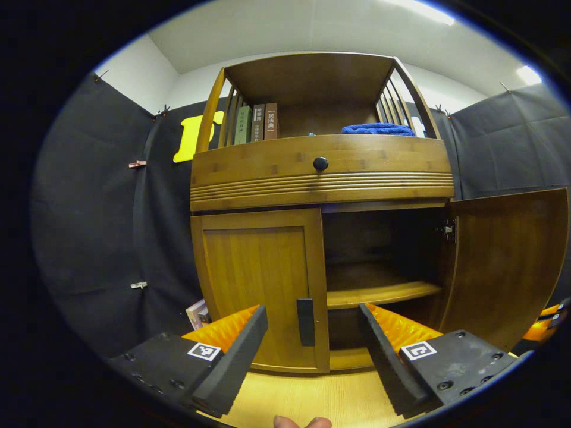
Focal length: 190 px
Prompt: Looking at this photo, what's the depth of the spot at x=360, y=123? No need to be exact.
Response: 68 cm.

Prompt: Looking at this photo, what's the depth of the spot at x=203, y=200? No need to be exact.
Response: 37 cm.

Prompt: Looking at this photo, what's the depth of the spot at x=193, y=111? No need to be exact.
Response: 85 cm.

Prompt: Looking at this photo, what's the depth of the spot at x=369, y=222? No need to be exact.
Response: 65 cm.

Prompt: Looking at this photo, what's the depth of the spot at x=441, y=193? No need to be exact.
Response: 27 cm.

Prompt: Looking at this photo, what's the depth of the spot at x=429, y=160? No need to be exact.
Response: 28 cm.

